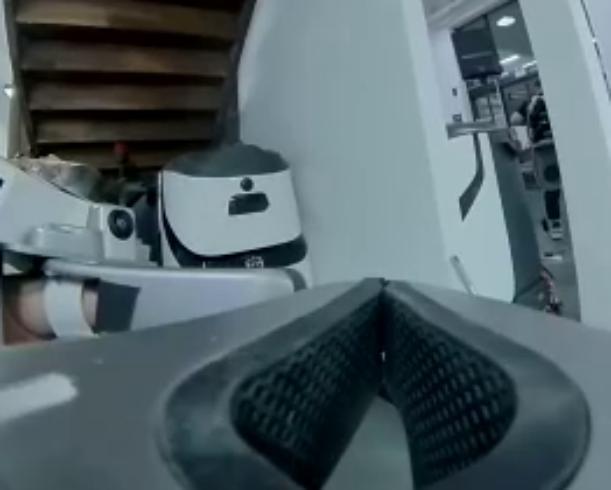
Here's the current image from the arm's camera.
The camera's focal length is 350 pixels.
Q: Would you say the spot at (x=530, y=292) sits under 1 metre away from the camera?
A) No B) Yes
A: A
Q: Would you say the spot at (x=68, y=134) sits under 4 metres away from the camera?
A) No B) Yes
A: B
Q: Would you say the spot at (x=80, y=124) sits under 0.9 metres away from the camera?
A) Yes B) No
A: B
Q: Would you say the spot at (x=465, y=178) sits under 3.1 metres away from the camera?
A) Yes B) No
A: A
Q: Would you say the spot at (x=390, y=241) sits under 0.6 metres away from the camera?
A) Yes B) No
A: B
